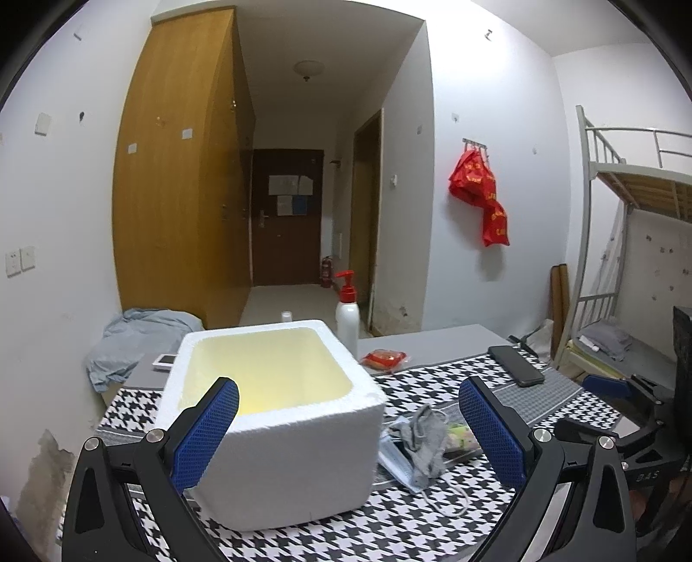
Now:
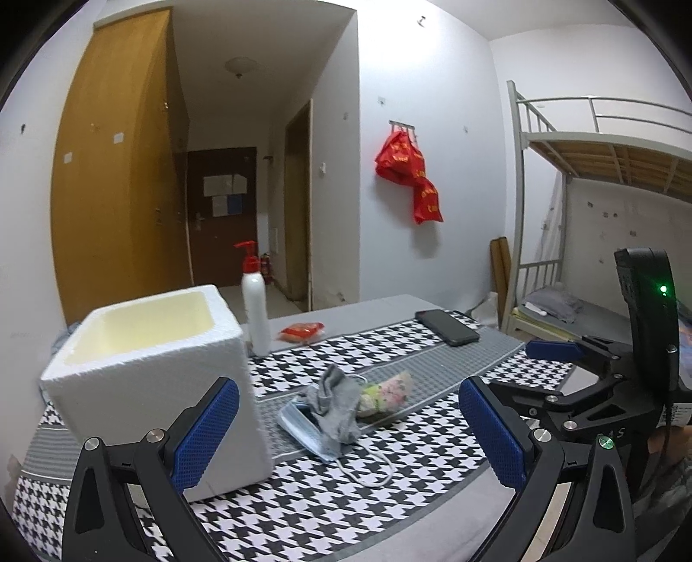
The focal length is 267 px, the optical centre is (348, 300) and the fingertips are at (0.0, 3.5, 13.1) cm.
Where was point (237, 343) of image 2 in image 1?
[382, 407]
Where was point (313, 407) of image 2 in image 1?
[407, 443]
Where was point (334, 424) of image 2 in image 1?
[426, 461]
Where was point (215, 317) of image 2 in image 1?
[350, 373]
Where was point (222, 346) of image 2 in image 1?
[370, 411]
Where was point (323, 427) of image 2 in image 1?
[417, 463]
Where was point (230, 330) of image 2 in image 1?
[371, 393]
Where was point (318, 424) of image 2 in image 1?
[412, 460]
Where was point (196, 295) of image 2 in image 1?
[307, 332]
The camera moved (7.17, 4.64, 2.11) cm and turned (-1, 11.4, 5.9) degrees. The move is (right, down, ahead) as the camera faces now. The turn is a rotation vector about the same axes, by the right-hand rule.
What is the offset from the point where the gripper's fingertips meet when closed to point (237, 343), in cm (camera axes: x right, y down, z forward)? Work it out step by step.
In image 1: (382, 407)
Lens distortion: too large to triangulate
Estimated depth ≈ 16.9 cm
Right of the camera ≈ -7.6 cm
Down from the camera ≈ 2.9 cm
From the fingertips = (right, down, depth) - fingertips = (-7.6, 2.9, 16.9) - (0.0, 3.5, 13.1) = (-7.6, -0.6, 3.8) cm
Is that point where the fingertips would close? no
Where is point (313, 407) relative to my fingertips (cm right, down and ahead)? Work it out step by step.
In image 1: (407, 443)
Lens distortion: too large to triangulate
Estimated depth ≈ 28.3 cm
Right of the camera ≈ -3.9 cm
Down from the camera ≈ 12.0 cm
From the fingertips = (right, down, depth) - fingertips = (-3.9, 12.0, 28.3) - (0.0, 3.5, 13.1) = (-3.9, 8.5, 15.2) cm
Is that point where the fingertips would close? no
